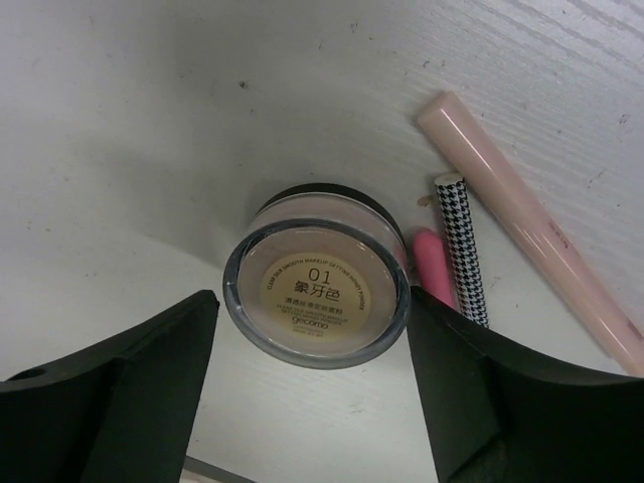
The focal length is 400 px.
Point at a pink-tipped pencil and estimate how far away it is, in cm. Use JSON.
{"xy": [435, 269], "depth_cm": 14.0}
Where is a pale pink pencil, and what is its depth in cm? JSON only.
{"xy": [533, 226], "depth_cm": 13.1}
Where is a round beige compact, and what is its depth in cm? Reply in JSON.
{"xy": [317, 284], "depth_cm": 12.8}
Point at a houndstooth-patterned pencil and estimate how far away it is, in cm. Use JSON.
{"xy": [461, 252], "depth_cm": 13.8}
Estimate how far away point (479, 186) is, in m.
0.127
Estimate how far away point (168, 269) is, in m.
0.165
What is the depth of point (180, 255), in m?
0.161
